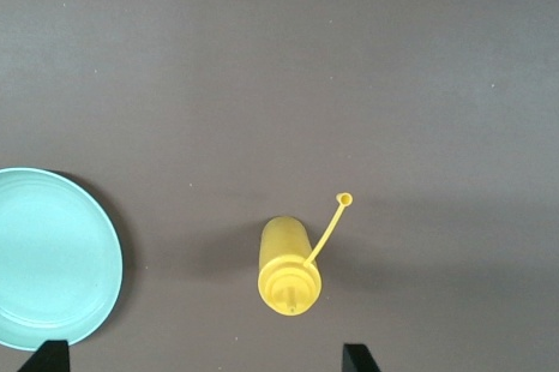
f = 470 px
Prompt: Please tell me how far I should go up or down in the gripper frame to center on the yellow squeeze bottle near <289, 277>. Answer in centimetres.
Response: down 2.9 centimetres

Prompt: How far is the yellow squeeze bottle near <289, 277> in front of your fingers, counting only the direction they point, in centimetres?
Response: 17.5 centimetres

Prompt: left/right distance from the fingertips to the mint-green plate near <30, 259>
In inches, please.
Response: left 8.4 inches

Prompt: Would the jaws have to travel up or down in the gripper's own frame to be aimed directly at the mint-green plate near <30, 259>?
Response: down

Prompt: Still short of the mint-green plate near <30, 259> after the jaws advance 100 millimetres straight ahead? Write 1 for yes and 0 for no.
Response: 1

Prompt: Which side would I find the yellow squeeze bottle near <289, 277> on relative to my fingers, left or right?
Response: right

